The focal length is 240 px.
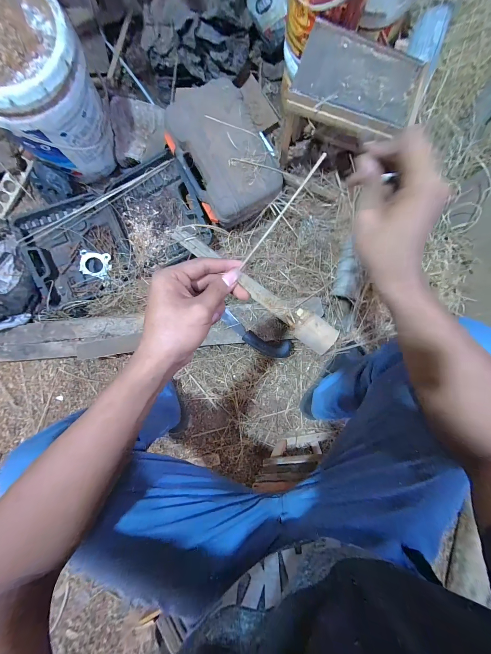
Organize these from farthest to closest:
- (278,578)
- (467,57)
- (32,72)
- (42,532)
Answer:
(467,57)
(32,72)
(278,578)
(42,532)

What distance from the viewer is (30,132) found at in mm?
591

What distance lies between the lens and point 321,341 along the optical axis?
0.62 metres

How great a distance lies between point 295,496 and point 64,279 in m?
0.89

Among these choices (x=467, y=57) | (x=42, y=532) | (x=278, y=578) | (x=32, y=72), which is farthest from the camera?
(x=467, y=57)

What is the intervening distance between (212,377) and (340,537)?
1.674 feet

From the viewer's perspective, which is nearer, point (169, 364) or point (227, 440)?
point (169, 364)

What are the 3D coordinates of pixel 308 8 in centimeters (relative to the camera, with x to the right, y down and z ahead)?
(13.5, -67.9, 50.8)

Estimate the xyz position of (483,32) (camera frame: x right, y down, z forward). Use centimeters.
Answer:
(62.6, -77.4, 62.7)

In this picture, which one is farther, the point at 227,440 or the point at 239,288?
the point at 227,440

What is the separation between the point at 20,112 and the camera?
1.744 ft

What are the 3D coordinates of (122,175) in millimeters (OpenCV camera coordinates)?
(-399, -494, 777)

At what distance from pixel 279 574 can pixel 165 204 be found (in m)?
0.90

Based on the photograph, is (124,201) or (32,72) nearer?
(32,72)

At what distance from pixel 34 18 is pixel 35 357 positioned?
2.744 ft

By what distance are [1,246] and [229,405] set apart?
934mm

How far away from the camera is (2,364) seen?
0.83 metres

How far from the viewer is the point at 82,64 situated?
1.848 ft

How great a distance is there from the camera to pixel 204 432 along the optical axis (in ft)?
2.57

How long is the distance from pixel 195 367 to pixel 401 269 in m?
0.66

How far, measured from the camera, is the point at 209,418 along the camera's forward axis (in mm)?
784

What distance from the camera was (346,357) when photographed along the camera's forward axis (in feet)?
2.35

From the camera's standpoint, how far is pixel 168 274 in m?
0.23
